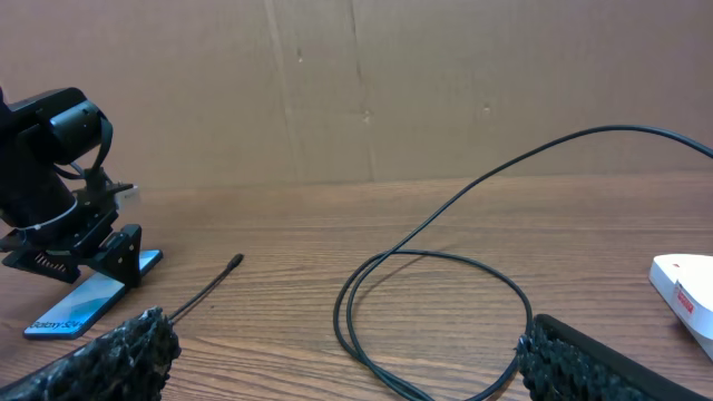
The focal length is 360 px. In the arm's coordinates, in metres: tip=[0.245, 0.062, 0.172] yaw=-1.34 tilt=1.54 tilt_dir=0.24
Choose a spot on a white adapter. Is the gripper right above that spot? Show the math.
White adapter: pixel (694, 269)
Spot straight below the gripper: below the picture
Error right in the picture ≈ 0.271 m
Error up in the picture ≈ 0.182 m
Picture right, in the arm's axes = (cos(yaw), sin(yaw)) = (cos(-1.34), sin(-1.34)) = (0.229, -0.973)
Picture up, in the arm's axes = (-sin(yaw), cos(yaw)) = (0.973, 0.229)
Move = error right · picture right + error up · picture up = 0.271 · (0.229, -0.973) + 0.182 · (0.973, 0.229) = (0.239, -0.222) m
Goal = tip + move = (0.245, 0.062) + (0.239, -0.222) = (0.484, -0.160) m
Length of the move = √(0.239² + (-0.222)²) = 0.326 m
Lined up (within 0.02 m)? 0.326 ≥ 0.02, so no
